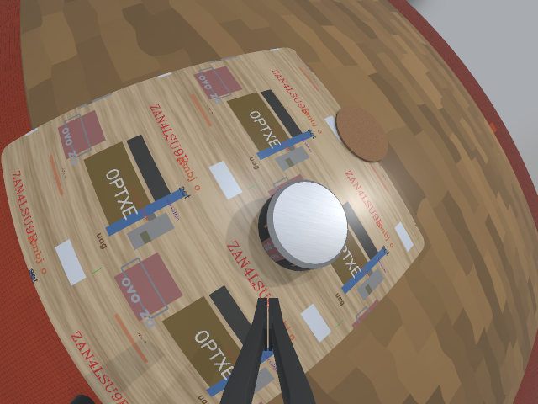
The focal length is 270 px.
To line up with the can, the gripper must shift right.
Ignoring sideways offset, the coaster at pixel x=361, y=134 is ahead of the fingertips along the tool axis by 21.6 cm.
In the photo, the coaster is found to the right of the gripper.
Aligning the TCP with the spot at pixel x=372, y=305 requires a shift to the right.
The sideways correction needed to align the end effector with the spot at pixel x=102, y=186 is 15.6 cm left.
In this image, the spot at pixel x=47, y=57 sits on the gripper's left.
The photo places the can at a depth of 23.3 cm.
